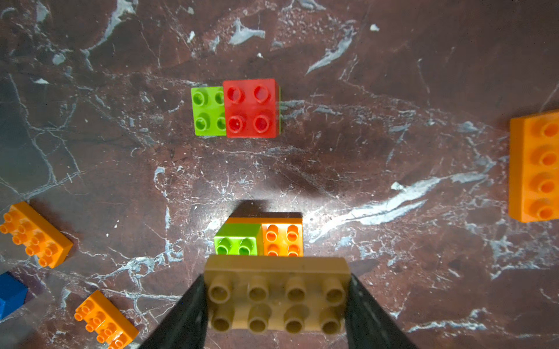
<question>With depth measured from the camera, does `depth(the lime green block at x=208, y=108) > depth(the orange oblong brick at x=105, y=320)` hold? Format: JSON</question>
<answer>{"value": "no"}</answer>
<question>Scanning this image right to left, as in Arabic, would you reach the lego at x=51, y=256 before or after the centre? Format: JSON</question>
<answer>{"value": "after"}</answer>
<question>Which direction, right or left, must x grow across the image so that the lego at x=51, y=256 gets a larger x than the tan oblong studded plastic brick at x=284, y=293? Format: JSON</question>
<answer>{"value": "left"}</answer>
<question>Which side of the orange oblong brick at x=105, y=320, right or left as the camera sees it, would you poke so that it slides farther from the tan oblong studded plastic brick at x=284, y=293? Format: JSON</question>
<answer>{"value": "right"}</answer>
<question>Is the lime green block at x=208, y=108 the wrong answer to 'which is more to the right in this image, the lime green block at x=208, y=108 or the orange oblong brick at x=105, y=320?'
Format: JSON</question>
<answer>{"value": "no"}</answer>
